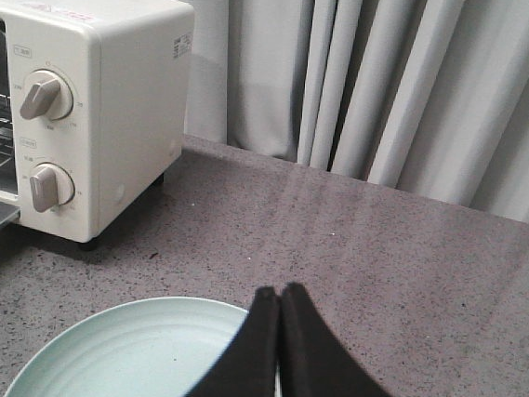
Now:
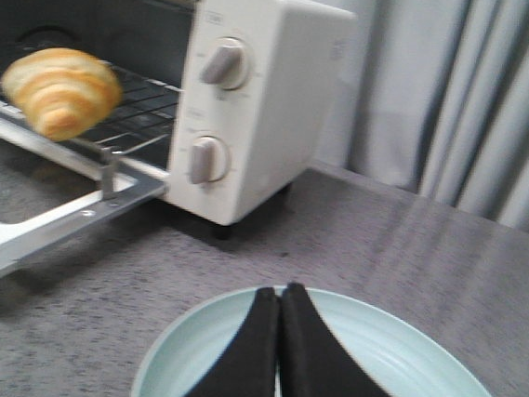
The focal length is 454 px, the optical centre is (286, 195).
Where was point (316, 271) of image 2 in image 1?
[185, 268]
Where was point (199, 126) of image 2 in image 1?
[35, 154]
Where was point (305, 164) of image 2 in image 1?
[173, 155]
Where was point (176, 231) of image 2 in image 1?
[38, 251]
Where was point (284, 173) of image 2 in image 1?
[146, 173]
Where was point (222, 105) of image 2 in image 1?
[53, 134]
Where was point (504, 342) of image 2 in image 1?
[349, 302]
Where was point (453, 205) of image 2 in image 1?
[326, 168]
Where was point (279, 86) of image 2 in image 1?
[110, 107]
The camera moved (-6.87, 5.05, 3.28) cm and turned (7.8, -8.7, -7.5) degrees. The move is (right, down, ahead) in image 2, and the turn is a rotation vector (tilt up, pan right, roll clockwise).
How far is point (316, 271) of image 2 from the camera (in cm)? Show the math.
Match in image 1: (185, 268)
Lens distortion: small
Corrected for the turn = (185, 268) rotated by (-7.8, 8.7, 7.5) degrees = (241, 321)
Shift in x = 241 - 316 = -75 px
Pixels from centre = 241 - 286 = -45 px
Depth = (focal length * move right - pixels from centre * move ahead) / shift = (454 * (-6.87) - (-45) * 3.28) / (-75) = (-3118.98 - (-147.6)) / (-75) = -2971.38 / (-75) = 39.6 cm
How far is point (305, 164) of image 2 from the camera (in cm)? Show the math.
Match in image 1: (173, 155)
Lens distortion: small
Corrected for the turn = (173, 155) rotated by (-7.8, 8.7, 7.5) degrees = (246, 208)
Shift in x = 246 - 305 = -59 px
Pixels from centre = 246 - 286 = -40 px
Depth = (focal length * move right - pixels from centre * move ahead) / shift = (454 * (-6.87) - (-40) * 3.28) / (-59) = (-3118.98 - (-131.2)) / (-59) = -2987.78 / (-59) = 50.6 cm
